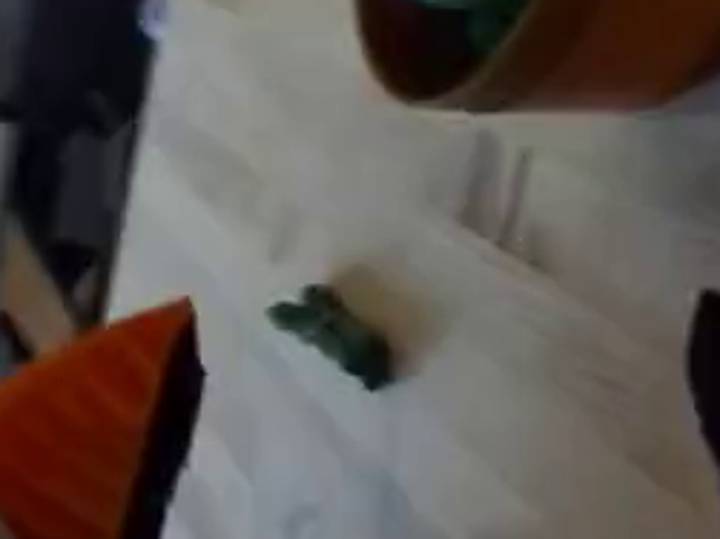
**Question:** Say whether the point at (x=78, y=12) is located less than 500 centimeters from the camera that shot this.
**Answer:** yep

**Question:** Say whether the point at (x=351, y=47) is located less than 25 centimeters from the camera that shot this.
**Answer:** nope

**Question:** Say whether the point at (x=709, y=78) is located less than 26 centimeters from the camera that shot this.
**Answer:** nope

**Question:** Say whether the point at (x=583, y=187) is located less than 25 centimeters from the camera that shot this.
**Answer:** nope

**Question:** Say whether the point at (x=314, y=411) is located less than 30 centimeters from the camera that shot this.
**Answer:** nope

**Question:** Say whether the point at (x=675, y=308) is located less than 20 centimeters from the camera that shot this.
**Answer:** nope

